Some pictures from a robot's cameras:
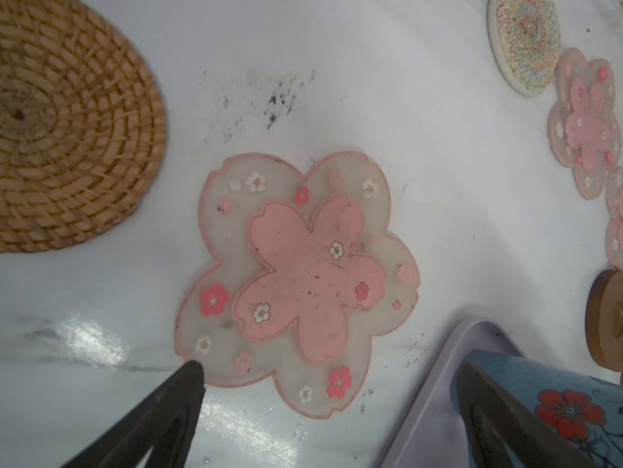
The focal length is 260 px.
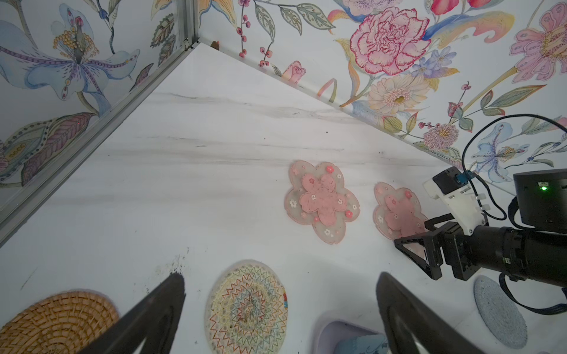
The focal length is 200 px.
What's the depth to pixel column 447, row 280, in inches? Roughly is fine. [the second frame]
15in

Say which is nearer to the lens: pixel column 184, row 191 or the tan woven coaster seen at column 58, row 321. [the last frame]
the tan woven coaster seen at column 58, row 321

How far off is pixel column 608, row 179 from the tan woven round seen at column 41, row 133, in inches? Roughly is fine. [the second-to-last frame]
20in

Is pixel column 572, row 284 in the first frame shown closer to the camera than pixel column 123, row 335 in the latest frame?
no

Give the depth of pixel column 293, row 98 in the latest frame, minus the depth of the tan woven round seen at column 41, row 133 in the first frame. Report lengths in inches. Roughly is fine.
15in

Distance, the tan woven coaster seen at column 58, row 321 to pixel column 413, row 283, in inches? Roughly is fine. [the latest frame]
19in

